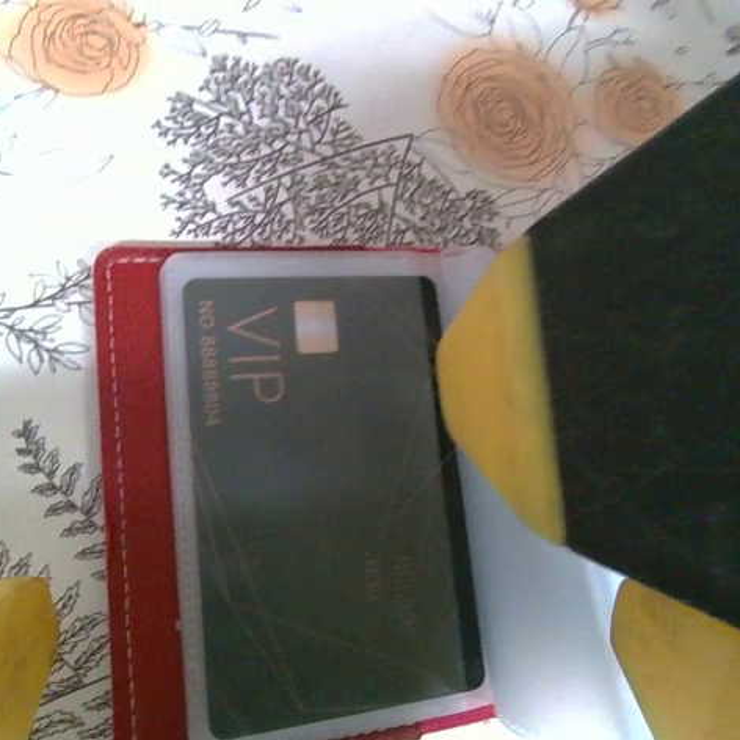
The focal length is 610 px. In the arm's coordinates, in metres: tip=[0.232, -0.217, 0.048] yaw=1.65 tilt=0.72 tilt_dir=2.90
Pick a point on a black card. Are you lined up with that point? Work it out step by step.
Black card: pixel (309, 518)
Where the gripper would land, going straight down: (324, 584)
Error right in the picture ≈ -0.003 m
Error up in the picture ≈ 0.012 m
Picture right, in the arm's axes = (cos(yaw), sin(yaw)) = (cos(1.65), sin(1.65)) = (-0.079, 0.997)
Picture up, in the arm's axes = (-sin(yaw), cos(yaw)) = (-0.997, -0.079)
Move = error right · picture right + error up · picture up = -0.003 · (-0.079, 0.997) + 0.012 · (-0.997, -0.079) = (-0.012, -0.004) m
Target = tip + move = (0.232, -0.217) + (-0.012, -0.004) = (0.220, -0.221) m
Distance to move = √((-0.012)² + (-0.004)²) = 0.013 m
Lined up (within 0.02 m)? 0.013 < 0.02, so yes
